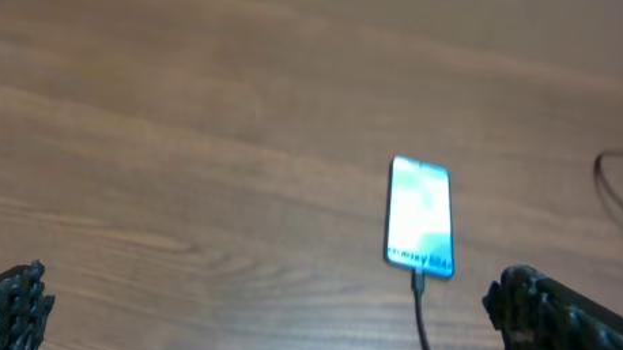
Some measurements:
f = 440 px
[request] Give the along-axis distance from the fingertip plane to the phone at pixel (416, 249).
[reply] 31.5 cm more.
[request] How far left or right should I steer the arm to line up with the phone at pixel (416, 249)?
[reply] Around 17.8 cm right.
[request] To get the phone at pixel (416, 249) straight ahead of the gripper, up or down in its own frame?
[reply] It's down in the gripper's frame.
